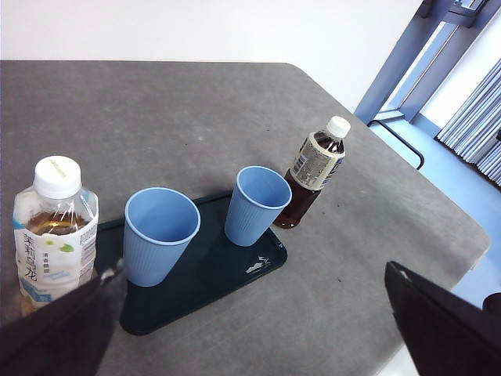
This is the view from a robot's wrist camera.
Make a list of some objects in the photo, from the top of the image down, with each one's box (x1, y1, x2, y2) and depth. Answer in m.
dark brown bottle: [274, 116, 350, 229], 0.496 m
clear plastic bottle: [13, 156, 99, 313], 0.274 m
blue plastic cup: [225, 166, 292, 247], 0.537 m
blue plastic cup: [124, 187, 200, 287], 0.443 m
black tray: [95, 193, 287, 335], 0.501 m

